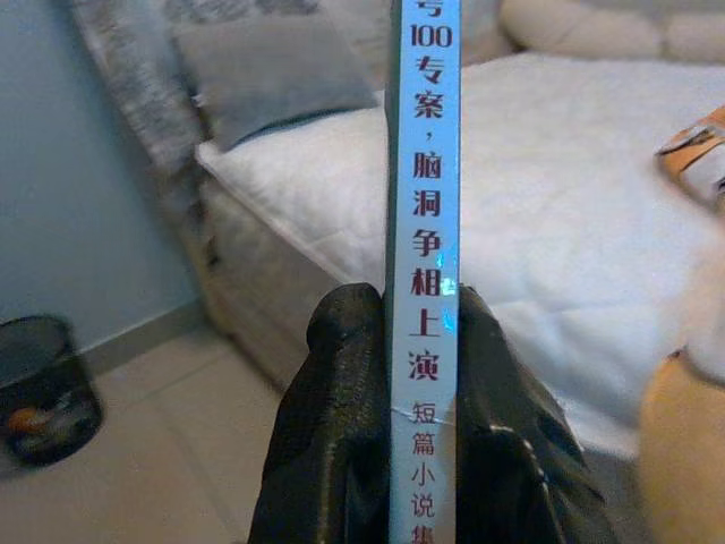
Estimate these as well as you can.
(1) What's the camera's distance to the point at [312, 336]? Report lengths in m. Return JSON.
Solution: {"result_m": 0.083}
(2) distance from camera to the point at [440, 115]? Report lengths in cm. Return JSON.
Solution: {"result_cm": 7.1}
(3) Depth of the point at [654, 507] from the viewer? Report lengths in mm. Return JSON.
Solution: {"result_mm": 358}
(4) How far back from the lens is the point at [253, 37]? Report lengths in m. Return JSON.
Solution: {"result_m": 0.941}
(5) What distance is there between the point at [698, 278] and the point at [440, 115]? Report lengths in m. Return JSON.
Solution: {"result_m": 0.487}
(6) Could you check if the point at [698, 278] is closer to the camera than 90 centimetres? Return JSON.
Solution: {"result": true}
